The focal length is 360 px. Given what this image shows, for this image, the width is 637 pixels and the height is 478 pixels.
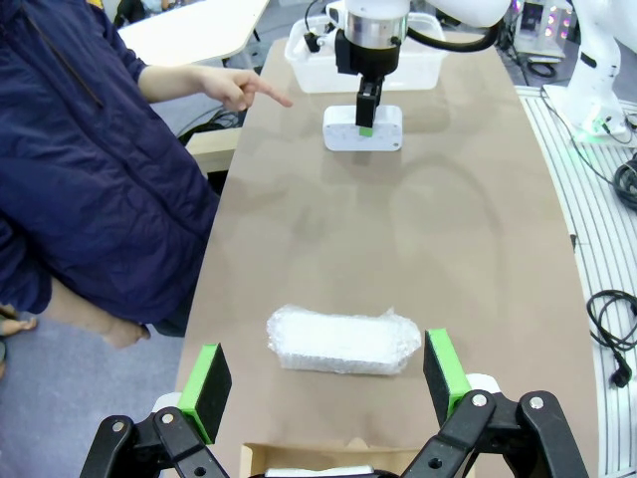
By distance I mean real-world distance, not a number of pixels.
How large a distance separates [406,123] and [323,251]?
31.1cm

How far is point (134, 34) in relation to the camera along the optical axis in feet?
4.01

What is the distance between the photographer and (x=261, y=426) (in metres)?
0.43

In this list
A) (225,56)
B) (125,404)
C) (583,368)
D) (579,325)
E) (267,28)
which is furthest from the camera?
(267,28)

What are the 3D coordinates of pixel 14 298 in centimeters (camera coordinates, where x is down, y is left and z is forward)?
(8.0, 46.3, 40.0)

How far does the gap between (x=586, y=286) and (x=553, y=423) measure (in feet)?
2.22

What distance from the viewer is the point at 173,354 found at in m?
1.50

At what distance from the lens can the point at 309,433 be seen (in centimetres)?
41.5

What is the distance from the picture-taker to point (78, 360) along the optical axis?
152.3 centimetres

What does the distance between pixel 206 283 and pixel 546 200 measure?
579 mm

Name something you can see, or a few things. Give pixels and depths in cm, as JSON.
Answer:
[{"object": "clock", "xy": [386, 131], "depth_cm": 58.3}]

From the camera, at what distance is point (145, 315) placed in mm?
639

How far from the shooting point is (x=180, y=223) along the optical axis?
64.7 cm

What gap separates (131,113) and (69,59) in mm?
148

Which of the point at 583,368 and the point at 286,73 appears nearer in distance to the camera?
the point at 583,368

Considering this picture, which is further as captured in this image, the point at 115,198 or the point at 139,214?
the point at 139,214

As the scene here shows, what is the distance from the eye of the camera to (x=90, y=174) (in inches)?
17.20

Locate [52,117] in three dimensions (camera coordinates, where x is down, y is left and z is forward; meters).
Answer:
(-0.174, 0.365, 0.371)
